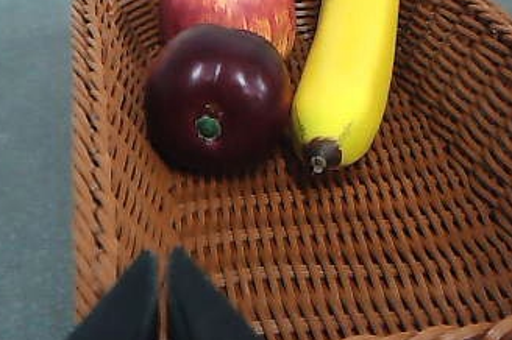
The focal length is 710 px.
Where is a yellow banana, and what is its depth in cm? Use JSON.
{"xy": [341, 99], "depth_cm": 29.6}
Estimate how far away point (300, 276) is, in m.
0.27
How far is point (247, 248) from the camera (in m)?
0.28
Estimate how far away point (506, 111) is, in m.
0.30
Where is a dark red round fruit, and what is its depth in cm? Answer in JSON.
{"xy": [219, 92], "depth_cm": 28.9}
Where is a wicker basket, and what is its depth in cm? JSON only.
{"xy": [469, 264], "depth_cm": 26.8}
